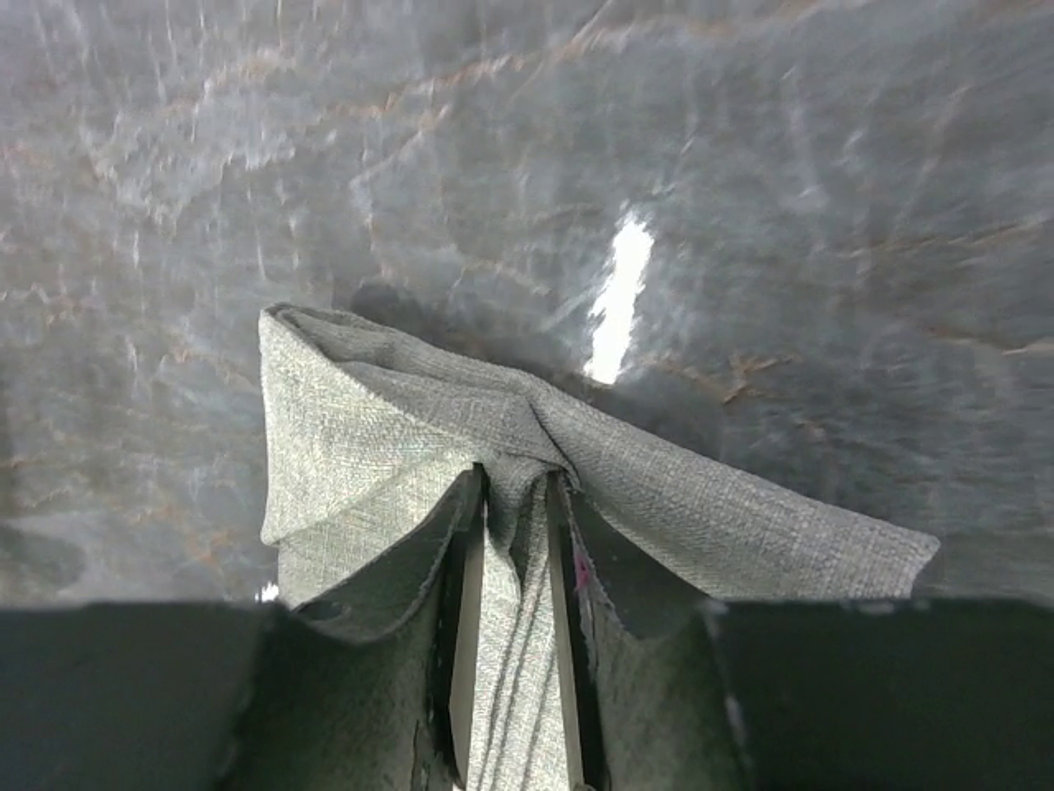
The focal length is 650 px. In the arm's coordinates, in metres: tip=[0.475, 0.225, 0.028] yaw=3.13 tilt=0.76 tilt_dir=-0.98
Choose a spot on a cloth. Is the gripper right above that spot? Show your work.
Cloth: pixel (379, 416)
Where the gripper would land: (515, 487)
Offset right in the picture ≈ -0.037 m
Offset up in the picture ≈ 0.013 m
Picture right, in the arm's axes = (cos(yaw), sin(yaw)) = (cos(3.13), sin(3.13)) = (-1.000, 0.012)
Picture up, in the arm's axes = (-sin(yaw), cos(yaw)) = (-0.012, -1.000)
Move = offset right × picture right + offset up × picture up = -0.037 × (-1.000, 0.012) + 0.013 × (-0.012, -1.000) = (0.037, -0.013) m
New position = tip + move = (0.475, 0.225) + (0.037, -0.013) = (0.512, 0.212) m
Length of the move = √(0.037² + (-0.013)²) = 0.039 m
Lined up (within 0.02 m)? 0.039 ≥ 0.02, so no
